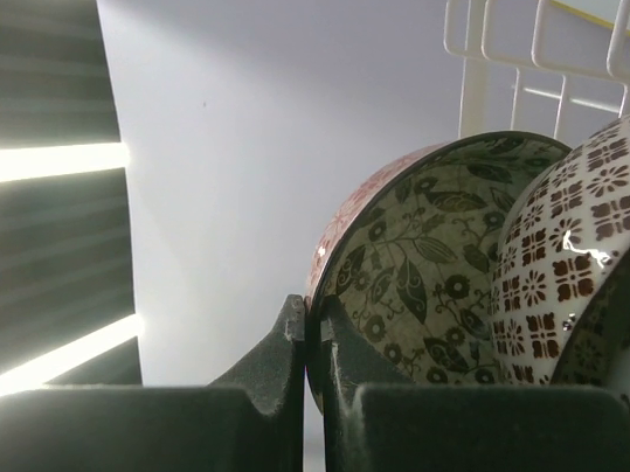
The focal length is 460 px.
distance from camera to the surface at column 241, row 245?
About 82.7 cm.

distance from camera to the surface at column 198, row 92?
About 78.4 cm.

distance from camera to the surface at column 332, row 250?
About 13.1 cm.

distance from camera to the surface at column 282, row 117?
About 71.7 cm.

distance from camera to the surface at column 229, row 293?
About 87.4 cm.

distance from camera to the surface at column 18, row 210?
About 167.5 cm.

